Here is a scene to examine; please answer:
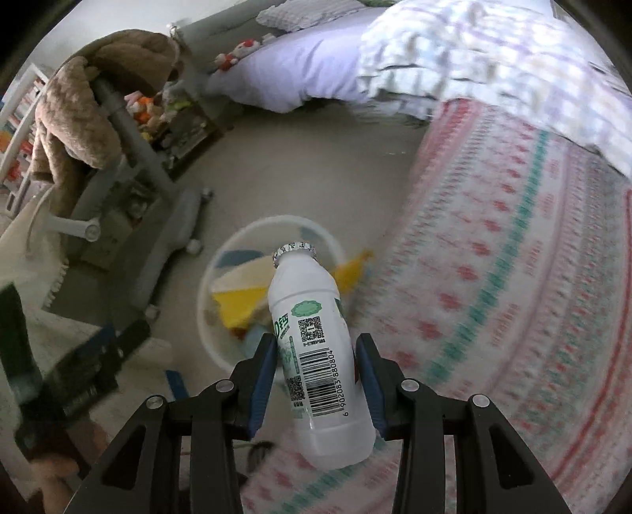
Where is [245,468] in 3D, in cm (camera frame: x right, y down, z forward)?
(-17.1, 44.8, 42.5)

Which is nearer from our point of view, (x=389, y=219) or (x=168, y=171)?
(x=389, y=219)

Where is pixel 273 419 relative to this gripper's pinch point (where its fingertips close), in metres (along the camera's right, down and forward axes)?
(-0.101, 0.280, 0.347)

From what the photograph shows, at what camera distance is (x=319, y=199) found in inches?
27.38

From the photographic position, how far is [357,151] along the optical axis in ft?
2.385

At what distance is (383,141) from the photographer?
70.5 cm

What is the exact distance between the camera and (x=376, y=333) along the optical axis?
7.05 inches

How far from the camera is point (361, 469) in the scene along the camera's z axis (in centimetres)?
13.7

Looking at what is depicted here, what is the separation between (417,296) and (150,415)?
0.182m

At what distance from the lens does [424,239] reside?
0.193 m

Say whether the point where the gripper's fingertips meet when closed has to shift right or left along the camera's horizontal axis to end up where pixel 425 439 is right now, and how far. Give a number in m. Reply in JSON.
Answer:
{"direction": "right", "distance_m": 0.028}

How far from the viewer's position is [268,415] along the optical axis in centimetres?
48.4

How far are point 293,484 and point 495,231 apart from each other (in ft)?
0.895

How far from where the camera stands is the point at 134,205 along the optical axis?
114.3cm

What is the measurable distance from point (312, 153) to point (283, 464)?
2.923 ft

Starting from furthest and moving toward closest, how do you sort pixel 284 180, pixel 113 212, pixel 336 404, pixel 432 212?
1. pixel 113 212
2. pixel 284 180
3. pixel 432 212
4. pixel 336 404

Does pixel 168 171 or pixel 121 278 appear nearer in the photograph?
pixel 121 278

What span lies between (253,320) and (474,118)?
37.7cm

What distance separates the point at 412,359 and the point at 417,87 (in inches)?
15.25

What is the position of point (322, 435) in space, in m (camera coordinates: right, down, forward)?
(0.002, 0.068, 0.090)

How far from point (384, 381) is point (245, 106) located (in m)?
1.819

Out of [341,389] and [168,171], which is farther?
[168,171]

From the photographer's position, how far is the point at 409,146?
65.9 centimetres

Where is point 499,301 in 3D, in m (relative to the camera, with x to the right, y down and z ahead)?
(0.139, 0.018, 0.149)

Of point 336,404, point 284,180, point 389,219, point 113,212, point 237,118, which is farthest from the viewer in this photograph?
point 237,118

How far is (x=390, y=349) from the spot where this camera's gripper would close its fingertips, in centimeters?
6.8

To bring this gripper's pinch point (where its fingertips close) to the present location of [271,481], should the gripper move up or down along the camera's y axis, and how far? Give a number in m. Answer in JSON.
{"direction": "down", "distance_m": 0.135}
